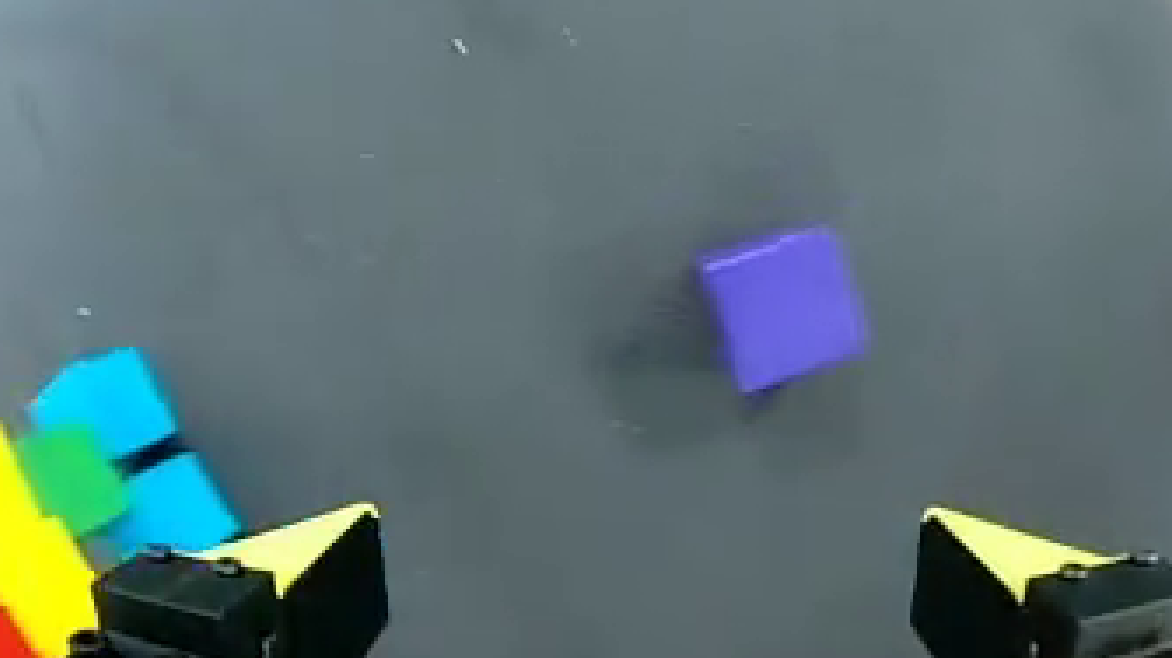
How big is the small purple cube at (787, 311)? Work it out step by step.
Real size ≈ 3.1 cm
Opposite edges: (763, 235), (807, 372)
Apparent size = √((807 − 763)² + (372 − 235)²) = 144 px
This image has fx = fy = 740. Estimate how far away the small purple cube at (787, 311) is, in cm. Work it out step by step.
Distance = focal length × real size ÷ apparent size = 740 × 3.1 ÷ 144 = 15.9 cm
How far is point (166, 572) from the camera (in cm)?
6.7
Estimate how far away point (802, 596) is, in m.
0.187
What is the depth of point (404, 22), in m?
0.186
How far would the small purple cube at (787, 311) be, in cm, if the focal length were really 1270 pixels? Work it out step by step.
Distance = focal length × real size ÷ apparent size = 1270 × 3.1 ÷ 144 = 27.3 cm
